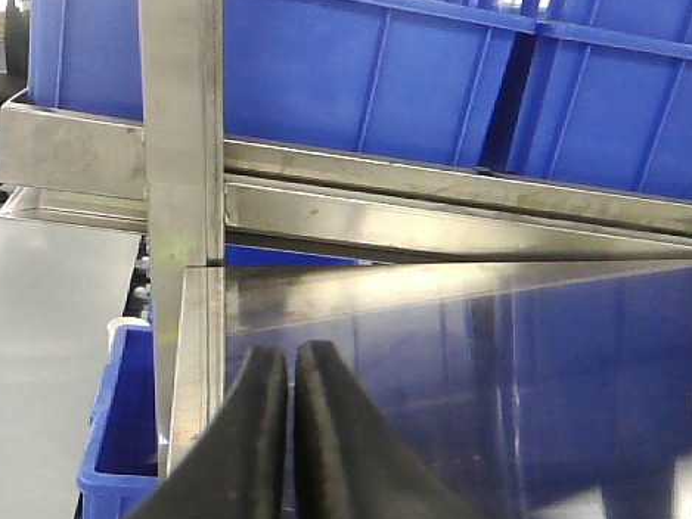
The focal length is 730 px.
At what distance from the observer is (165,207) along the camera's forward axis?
60.5cm

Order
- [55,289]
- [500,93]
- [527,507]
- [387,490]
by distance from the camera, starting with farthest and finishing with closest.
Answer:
[55,289] > [500,93] > [527,507] > [387,490]

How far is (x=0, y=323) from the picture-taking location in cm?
217.9

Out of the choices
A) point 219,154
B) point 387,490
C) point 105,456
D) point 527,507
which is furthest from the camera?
point 105,456

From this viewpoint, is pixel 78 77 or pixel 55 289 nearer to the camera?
pixel 78 77

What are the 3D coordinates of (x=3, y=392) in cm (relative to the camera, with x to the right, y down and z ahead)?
(-88.5, 34.6, 186.4)

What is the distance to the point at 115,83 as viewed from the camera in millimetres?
658

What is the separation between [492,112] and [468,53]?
6.6 cm

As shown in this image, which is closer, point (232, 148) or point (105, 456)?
point (232, 148)

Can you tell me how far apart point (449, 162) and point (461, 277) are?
0.165m

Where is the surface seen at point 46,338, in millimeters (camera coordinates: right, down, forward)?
(-884, 234, 2121)

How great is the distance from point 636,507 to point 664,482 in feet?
0.096

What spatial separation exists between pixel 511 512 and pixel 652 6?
0.555m

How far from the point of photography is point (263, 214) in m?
0.644

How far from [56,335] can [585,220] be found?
5.869 ft

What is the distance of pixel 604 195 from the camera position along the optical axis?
2.401 ft

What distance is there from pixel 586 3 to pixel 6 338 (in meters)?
1.919

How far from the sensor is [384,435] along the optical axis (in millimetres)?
92

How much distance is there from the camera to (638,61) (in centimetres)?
73.5

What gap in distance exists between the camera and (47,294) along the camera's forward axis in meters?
2.375

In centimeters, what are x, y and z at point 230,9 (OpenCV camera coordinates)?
(-10.6, -23.1, 65.6)

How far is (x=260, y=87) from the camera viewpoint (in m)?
0.692

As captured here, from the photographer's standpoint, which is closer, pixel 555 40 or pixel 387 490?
pixel 387 490
